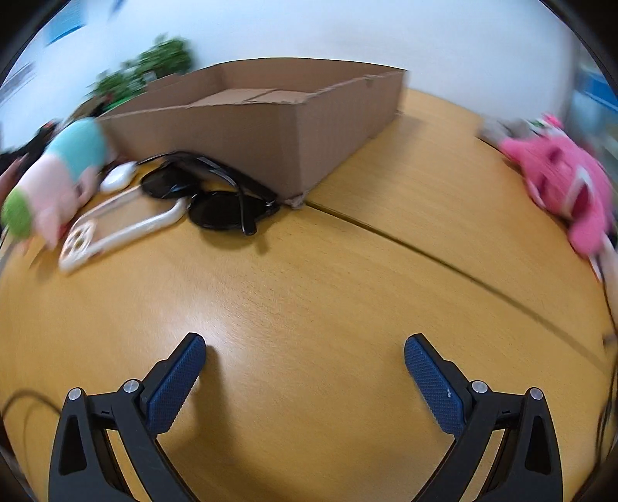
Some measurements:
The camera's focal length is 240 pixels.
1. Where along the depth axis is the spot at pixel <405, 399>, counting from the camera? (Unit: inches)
4 in
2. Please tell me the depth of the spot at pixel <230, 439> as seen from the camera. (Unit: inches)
3 in
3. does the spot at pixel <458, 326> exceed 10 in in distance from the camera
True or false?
False
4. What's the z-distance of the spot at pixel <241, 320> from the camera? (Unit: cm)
12 cm
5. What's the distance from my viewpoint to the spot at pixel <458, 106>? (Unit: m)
0.53 m
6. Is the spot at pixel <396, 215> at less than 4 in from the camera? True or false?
False
